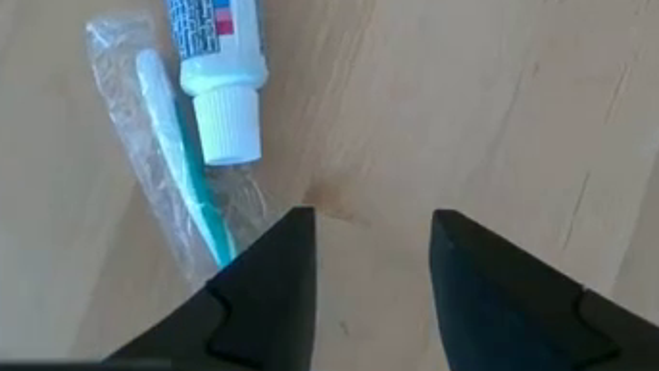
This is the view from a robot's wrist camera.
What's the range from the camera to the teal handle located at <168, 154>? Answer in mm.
The camera is 172 mm from the teal handle located at <168, 154>.
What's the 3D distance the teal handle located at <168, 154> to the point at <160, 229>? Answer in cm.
About 2.2 cm, straight-line.
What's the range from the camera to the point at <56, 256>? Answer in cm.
Roughly 17.7 cm from the viewpoint.
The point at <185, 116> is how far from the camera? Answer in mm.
The camera is 173 mm from the point at <185, 116>.
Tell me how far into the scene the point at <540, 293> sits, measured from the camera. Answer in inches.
Maybe 3.0 in.
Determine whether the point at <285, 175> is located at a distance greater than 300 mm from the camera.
No
